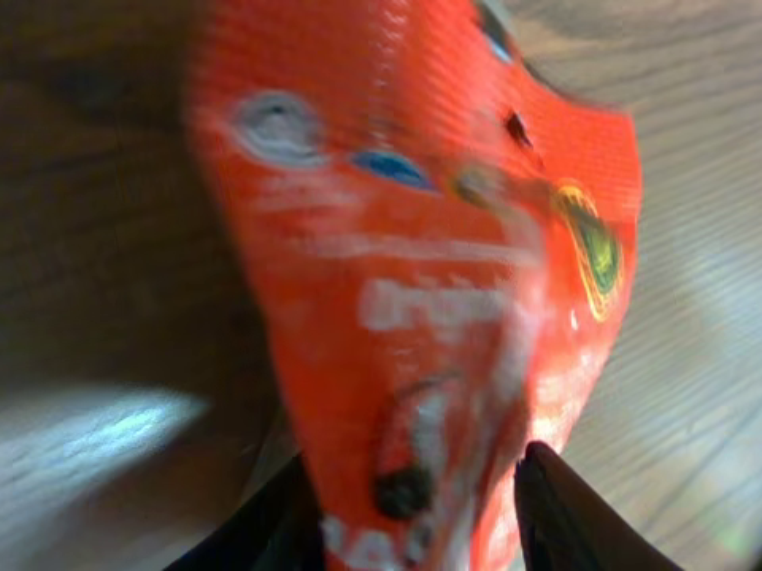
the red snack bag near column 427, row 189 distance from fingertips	5.1 centimetres
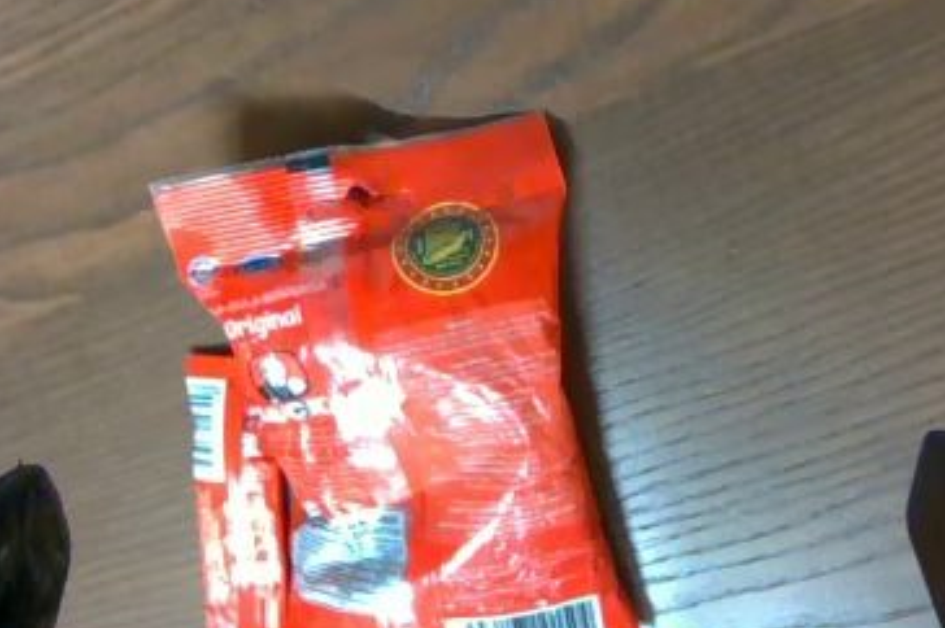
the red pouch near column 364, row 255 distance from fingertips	14.1 centimetres
